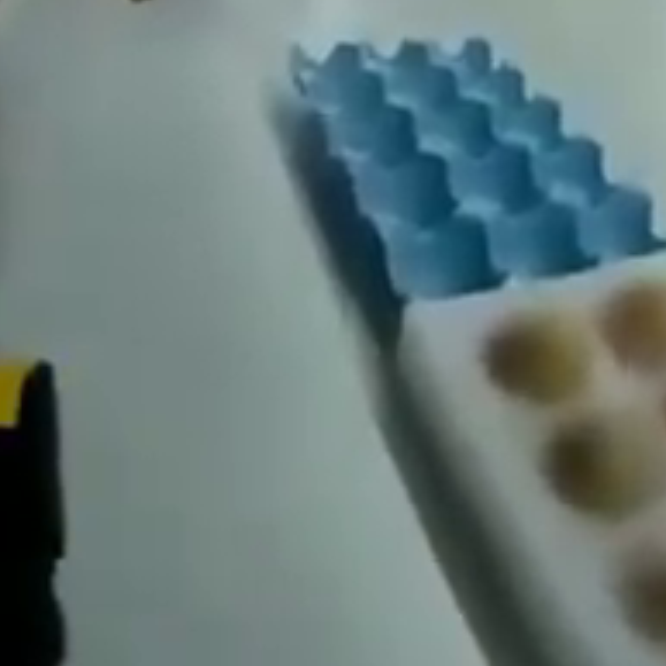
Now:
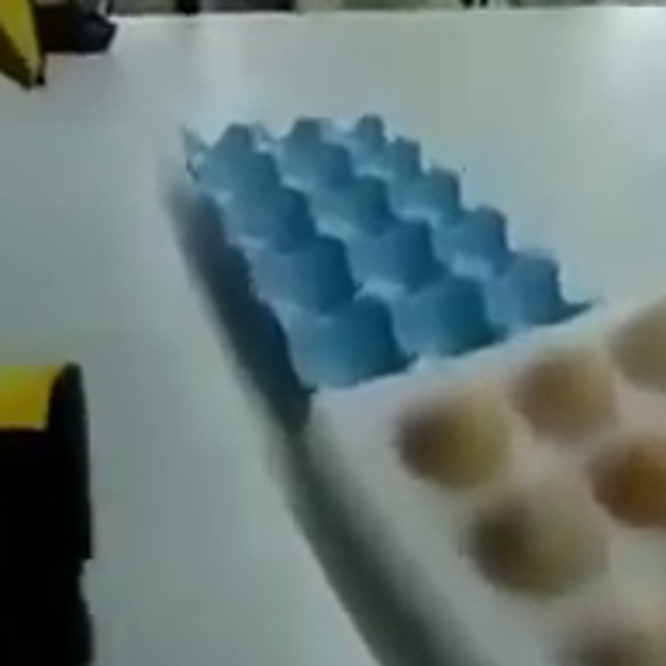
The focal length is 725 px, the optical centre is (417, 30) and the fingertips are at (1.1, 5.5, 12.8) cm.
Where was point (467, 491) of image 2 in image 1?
[548, 407]
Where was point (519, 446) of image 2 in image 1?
[601, 370]
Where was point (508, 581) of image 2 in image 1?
[577, 500]
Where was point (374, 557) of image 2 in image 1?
[450, 468]
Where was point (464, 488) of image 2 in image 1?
[545, 404]
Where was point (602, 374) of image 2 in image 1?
out of view
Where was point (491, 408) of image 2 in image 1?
[577, 330]
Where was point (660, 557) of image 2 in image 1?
out of view
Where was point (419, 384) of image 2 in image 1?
[509, 302]
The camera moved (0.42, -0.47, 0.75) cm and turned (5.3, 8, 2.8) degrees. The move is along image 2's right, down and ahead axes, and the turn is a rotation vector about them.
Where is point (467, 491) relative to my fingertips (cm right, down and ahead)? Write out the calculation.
Match in image 1: (548, 407)
Lens distortion: too large to triangulate
Depth ~ 20.3 cm
Right of the camera ~ 1.6 cm
Down from the camera ~ 15.2 cm
From the fingertips = (right, down, depth) - fingertips = (1.6, 15.2, 20.3) - (1.1, 5.5, 12.8) = (0.5, 9.7, 7.5) cm
Between the fingers? no
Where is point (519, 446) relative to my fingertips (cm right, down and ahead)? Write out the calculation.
Match in image 1: (601, 370)
Lens distortion: too large to triangulate
Depth ~ 22.5 cm
Right of the camera ~ 3.6 cm
Down from the camera ~ 14.8 cm
From the fingertips = (right, down, depth) - fingertips = (3.6, 14.8, 22.5) - (1.1, 5.5, 12.8) = (2.5, 9.3, 9.7) cm
Between the fingers? no
